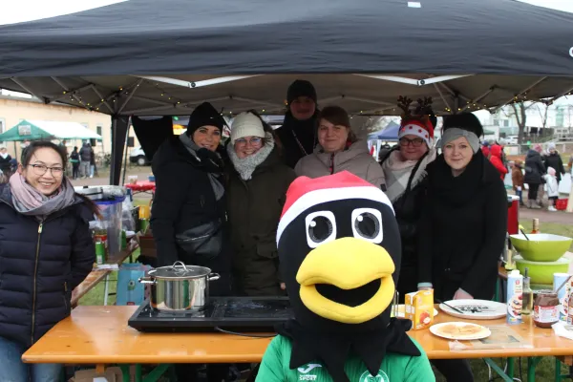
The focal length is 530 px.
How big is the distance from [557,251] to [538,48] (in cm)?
127

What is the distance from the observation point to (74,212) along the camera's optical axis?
2.66 metres

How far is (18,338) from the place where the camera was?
2494 mm

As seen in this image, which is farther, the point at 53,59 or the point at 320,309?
the point at 53,59

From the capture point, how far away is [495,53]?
2.42m

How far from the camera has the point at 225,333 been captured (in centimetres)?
235

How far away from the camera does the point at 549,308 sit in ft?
7.88

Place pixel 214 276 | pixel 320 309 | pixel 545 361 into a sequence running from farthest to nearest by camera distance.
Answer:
1. pixel 545 361
2. pixel 214 276
3. pixel 320 309

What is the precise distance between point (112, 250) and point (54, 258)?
5.77ft

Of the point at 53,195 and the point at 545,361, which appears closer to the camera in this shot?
the point at 53,195

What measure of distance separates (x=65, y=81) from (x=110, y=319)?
2000mm

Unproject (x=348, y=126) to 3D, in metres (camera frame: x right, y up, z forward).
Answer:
(0.37, 0.39, 3.24)

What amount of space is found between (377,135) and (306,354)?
608 inches

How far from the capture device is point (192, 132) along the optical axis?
3002 millimetres

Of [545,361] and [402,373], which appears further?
[545,361]

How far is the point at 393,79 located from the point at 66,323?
2.03m

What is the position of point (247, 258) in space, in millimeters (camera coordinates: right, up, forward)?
(-215, -374, 2969)

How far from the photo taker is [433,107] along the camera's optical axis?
5473mm

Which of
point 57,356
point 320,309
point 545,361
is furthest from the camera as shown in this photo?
point 545,361

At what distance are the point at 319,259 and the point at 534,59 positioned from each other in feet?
5.49

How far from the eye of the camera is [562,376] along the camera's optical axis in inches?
115

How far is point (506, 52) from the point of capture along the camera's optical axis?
242cm

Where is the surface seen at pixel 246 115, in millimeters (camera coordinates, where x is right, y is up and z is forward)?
(-222, 426, 3000)
